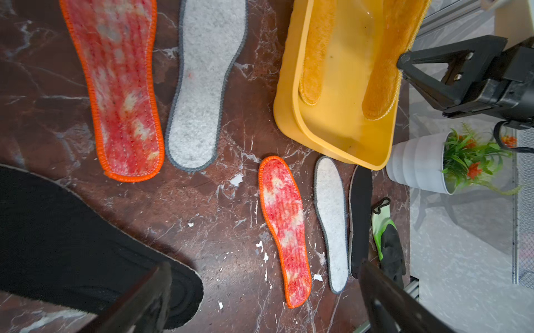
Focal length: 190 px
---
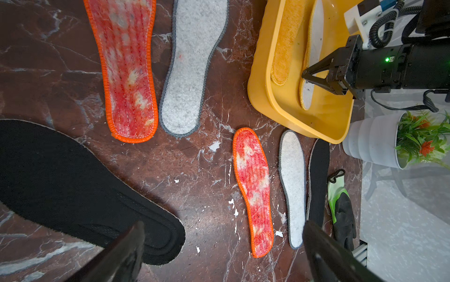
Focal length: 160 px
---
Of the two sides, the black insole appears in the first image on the left.
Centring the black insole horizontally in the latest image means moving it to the right.
